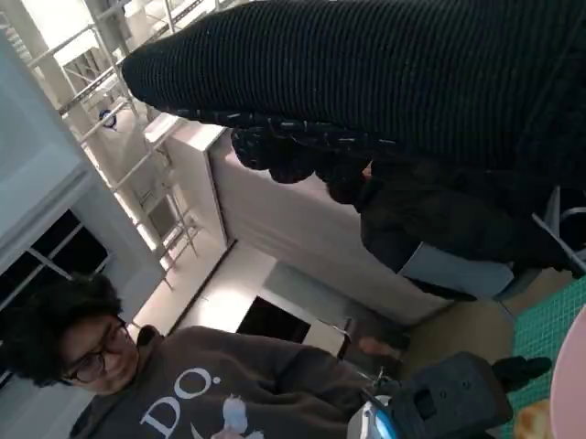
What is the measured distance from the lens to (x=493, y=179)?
1188 mm

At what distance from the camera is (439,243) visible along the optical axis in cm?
125.6

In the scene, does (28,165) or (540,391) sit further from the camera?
(28,165)

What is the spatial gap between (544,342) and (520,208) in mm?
869

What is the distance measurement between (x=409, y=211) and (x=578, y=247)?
0.732m

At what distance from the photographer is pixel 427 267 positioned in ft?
4.627

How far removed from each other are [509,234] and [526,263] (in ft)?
0.446

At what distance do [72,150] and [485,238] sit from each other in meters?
2.055

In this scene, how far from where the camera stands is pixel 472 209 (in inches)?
47.26

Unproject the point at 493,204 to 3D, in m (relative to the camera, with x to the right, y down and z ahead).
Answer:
(0.652, -0.045, 1.190)

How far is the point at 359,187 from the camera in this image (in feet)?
5.087

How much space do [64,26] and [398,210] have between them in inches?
82.13

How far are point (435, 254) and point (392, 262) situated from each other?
0.681 feet

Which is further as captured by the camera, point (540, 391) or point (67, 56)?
point (67, 56)

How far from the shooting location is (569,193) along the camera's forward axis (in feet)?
4.868

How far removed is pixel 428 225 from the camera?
127.4 centimetres

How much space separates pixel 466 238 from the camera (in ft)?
3.908

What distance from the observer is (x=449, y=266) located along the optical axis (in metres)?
1.356

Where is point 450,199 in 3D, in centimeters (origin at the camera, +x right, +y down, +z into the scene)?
(53.9, -6.2, 124.6)

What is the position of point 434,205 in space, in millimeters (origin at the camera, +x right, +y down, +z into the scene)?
(493, -45, 1273)
